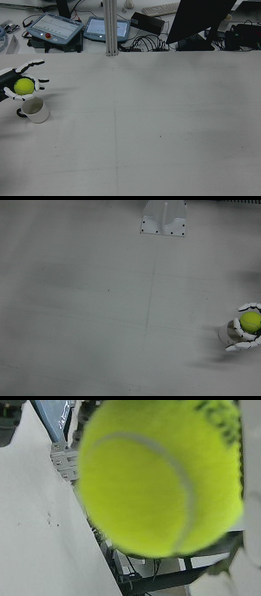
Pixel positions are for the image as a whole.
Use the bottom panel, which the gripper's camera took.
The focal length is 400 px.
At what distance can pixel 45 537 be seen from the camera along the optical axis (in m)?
0.591

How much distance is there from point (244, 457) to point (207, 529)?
39 millimetres

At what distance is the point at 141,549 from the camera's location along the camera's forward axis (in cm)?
12.5

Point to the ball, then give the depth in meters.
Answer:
(158, 470), 0.109 meters

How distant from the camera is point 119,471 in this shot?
114mm

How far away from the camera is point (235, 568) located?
0.100 meters

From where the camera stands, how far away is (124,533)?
12.3 cm

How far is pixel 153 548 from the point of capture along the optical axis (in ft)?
0.403

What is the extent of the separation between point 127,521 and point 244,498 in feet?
0.140

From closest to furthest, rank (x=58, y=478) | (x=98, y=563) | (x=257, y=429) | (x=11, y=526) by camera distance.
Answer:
1. (x=257, y=429)
2. (x=11, y=526)
3. (x=58, y=478)
4. (x=98, y=563)

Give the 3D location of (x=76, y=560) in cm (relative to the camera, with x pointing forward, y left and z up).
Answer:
(72.2, 9.6, -11.2)

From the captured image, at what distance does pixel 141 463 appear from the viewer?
10.9 centimetres

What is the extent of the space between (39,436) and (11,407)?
47.0cm

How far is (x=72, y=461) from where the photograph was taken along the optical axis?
67.3cm

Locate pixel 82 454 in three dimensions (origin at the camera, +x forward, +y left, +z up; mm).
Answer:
(122, 15, 13)

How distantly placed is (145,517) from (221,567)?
0.025m

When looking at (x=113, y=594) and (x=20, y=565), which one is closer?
(x=20, y=565)

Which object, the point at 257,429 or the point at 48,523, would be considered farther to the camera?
the point at 48,523
